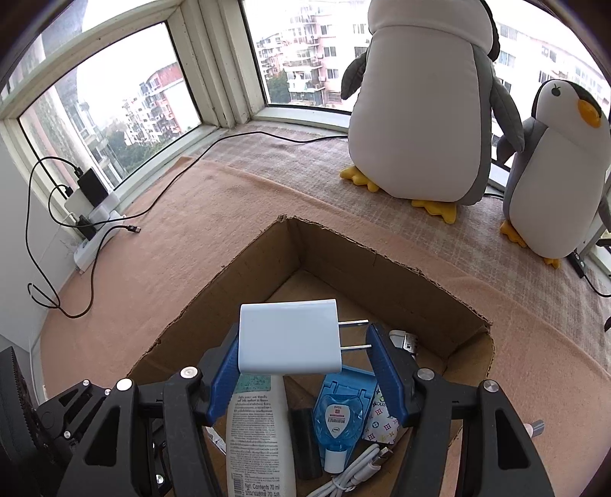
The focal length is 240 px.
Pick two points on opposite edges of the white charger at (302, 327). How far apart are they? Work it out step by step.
True span: about 3.4 cm
Edge pixels: (302, 301), (304, 374)
Span in the image = sqrt((304 - 302)^2 + (374 - 301)^2) = 73 px
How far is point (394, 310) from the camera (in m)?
0.160
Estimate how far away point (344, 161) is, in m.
0.313
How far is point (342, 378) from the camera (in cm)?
15.0
